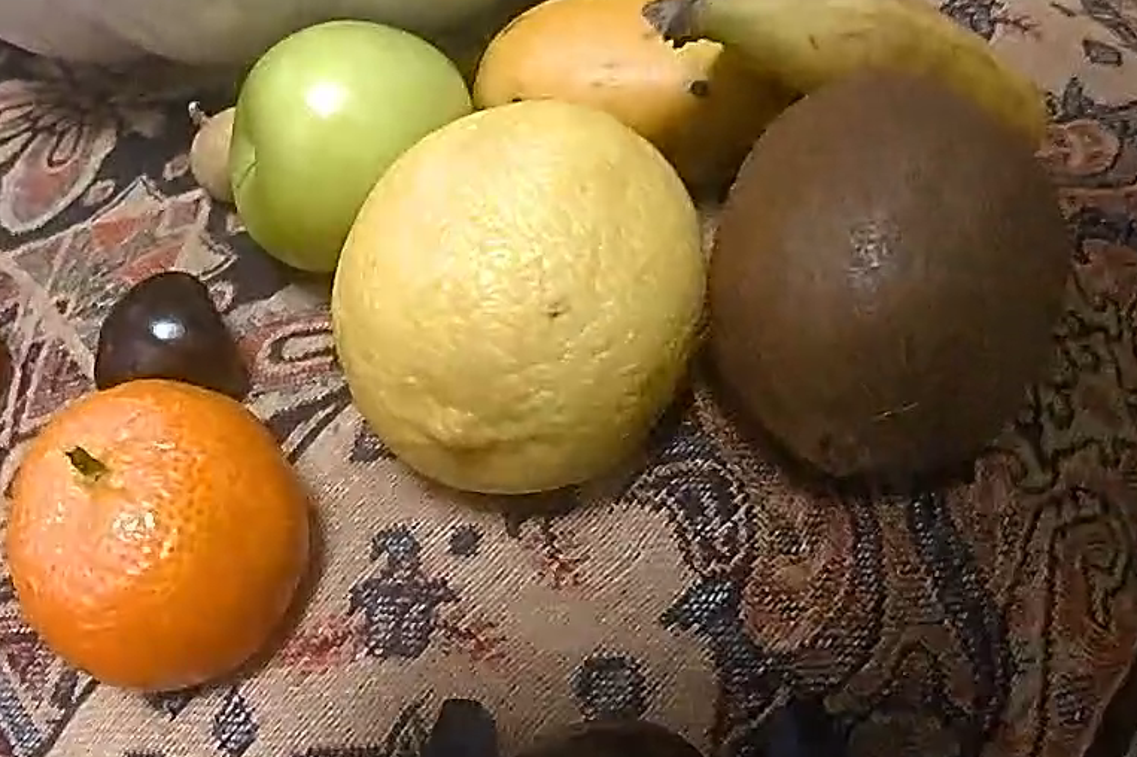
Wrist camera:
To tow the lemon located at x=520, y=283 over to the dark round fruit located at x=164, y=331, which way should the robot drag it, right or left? left
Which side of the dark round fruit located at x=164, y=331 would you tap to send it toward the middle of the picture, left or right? left
